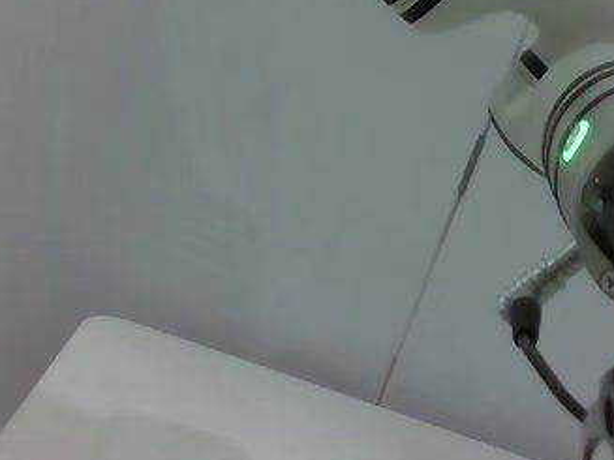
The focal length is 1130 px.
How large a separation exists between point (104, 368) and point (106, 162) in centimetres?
15.8

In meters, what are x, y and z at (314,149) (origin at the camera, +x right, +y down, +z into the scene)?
(0.005, -0.054, 0.761)

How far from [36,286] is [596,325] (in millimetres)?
385

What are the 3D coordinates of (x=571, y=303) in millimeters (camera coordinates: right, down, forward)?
(184, 51, 788)

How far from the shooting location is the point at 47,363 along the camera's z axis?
2.607ft

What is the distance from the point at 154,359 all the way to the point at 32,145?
0.556ft

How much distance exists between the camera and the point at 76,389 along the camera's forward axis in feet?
2.062

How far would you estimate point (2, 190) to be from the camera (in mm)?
769

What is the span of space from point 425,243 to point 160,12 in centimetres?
23.5

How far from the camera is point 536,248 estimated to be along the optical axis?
77.8 cm

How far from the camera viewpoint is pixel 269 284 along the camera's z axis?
78.3 centimetres

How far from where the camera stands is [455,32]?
74.1cm

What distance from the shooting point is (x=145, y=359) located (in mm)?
703

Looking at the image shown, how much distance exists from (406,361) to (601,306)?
0.464 feet

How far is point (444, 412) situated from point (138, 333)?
0.729 ft

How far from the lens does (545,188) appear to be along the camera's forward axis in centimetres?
76.7

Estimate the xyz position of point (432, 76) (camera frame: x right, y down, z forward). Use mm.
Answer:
(84, -103, 749)

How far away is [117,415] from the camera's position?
2.016 ft
